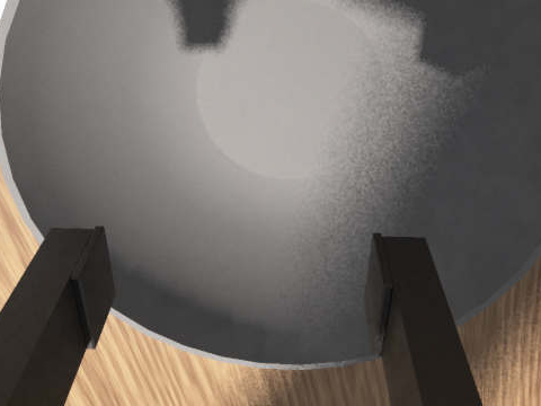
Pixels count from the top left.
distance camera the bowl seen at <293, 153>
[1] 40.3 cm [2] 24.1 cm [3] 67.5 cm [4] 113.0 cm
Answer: 2
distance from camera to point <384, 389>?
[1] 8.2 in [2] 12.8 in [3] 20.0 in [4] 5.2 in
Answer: 2
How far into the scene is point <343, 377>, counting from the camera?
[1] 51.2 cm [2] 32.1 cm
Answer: 2
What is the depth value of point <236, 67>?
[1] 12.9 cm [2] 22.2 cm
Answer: 2
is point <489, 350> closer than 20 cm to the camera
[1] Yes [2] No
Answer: 2
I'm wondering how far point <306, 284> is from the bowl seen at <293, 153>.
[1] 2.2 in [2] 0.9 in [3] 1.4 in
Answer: 1
